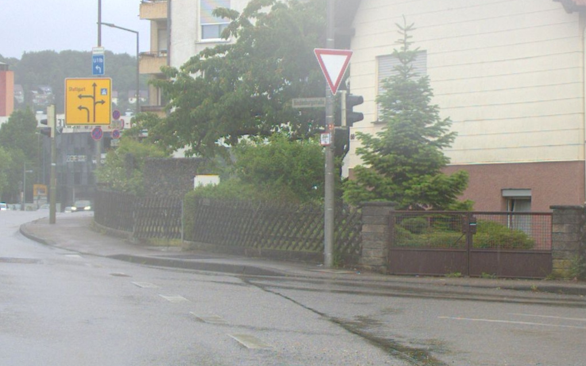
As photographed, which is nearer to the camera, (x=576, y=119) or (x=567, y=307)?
(x=567, y=307)

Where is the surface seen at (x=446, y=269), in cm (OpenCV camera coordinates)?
(237, 135, 3066)

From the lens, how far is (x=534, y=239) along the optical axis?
32.0 m

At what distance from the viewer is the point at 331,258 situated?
106ft

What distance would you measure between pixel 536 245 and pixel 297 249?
4.10 meters

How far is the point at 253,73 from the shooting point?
42.6m

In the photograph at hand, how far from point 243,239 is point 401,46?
5780 mm

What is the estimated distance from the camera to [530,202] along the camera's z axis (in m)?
34.9

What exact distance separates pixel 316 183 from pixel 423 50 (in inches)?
185

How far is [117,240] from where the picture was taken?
1551 inches

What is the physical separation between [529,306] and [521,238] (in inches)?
328

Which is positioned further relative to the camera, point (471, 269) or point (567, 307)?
point (471, 269)

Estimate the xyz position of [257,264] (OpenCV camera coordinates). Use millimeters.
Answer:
(-572, 1288, 31384)

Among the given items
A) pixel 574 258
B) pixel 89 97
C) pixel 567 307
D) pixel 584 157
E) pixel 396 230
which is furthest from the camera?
pixel 89 97

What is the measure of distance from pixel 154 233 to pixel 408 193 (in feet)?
27.7

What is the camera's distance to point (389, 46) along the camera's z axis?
126ft

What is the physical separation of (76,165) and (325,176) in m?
26.7

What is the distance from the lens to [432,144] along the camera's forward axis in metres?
32.2

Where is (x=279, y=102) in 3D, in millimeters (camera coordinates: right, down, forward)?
(-287, -1715, 42400)

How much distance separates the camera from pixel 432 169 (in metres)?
32.2

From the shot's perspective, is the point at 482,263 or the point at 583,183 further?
the point at 583,183

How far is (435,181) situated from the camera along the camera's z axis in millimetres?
31987

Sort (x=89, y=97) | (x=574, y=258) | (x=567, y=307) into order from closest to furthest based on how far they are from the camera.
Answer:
(x=567, y=307)
(x=574, y=258)
(x=89, y=97)
